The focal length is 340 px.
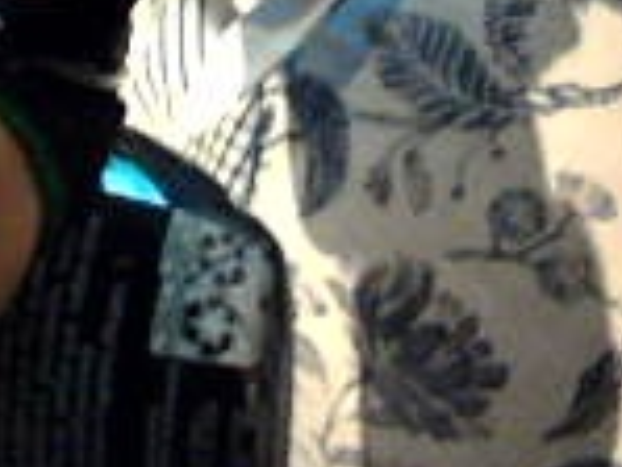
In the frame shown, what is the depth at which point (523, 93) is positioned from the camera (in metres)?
0.097

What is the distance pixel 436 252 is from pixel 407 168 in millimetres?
34

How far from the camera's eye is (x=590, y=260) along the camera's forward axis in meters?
0.086

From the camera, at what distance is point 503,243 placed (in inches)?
4.22

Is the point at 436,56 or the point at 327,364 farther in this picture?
the point at 327,364

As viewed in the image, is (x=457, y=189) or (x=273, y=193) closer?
(x=457, y=189)

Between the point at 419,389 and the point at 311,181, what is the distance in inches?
4.20

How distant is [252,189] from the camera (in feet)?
0.630

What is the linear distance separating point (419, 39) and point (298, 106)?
0.226 feet

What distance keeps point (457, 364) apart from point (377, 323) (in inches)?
1.54

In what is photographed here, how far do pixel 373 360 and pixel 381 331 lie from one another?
16 millimetres

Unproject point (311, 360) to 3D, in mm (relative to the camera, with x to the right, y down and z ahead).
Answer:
(0, 67, 173)

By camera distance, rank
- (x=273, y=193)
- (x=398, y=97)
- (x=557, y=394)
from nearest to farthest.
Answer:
(x=557, y=394) < (x=398, y=97) < (x=273, y=193)

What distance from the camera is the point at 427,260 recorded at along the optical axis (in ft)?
0.418

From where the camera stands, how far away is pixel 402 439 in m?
0.137

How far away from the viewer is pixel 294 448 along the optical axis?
188mm

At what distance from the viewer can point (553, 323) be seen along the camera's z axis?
0.312ft

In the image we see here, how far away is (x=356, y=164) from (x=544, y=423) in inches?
5.13

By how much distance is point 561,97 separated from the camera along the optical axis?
89mm

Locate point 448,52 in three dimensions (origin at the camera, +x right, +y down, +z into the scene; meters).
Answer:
(0.054, -0.069, 0.113)

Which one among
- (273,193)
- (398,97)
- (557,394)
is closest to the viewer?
(557,394)

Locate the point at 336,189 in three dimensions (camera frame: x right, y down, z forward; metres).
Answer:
(0.011, -0.020, 0.153)

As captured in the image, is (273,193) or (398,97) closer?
(398,97)
